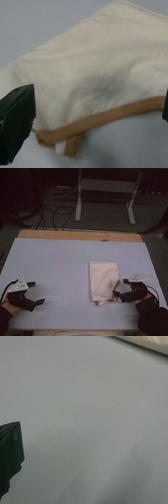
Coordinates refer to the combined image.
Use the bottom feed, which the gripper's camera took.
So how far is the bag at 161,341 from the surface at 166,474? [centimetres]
Somewhere around 20.6 centimetres.
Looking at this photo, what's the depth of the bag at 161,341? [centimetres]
I'd say 25.4 centimetres.
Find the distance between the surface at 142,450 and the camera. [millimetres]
The camera is 156 millimetres from the surface at 142,450.
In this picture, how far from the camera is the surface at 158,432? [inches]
I'd estimate 6.7 inches.
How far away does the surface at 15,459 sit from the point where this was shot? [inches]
It's about 3.1 inches away.
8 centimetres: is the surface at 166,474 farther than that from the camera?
Yes.
